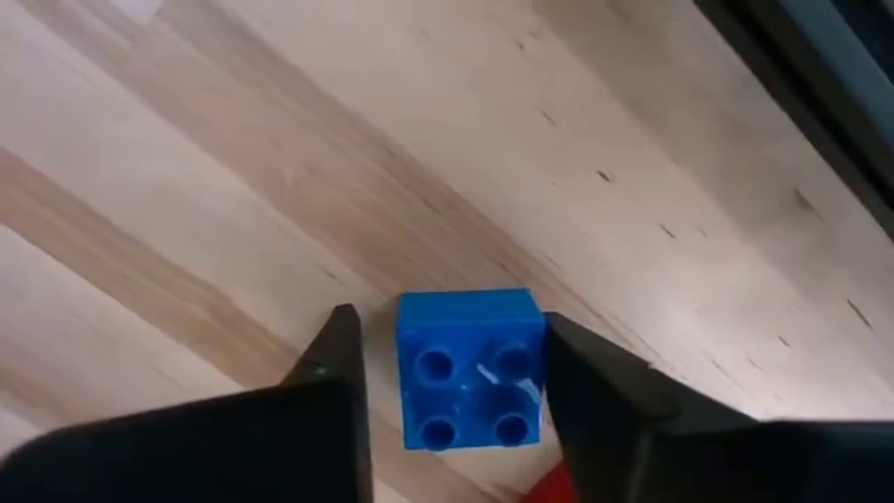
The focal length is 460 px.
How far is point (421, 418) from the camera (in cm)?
9.2
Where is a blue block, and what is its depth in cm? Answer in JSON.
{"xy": [468, 366], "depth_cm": 9.0}
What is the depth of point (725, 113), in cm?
9.8
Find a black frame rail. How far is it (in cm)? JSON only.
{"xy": [826, 84], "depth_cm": 9.4}
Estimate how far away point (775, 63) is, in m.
0.094
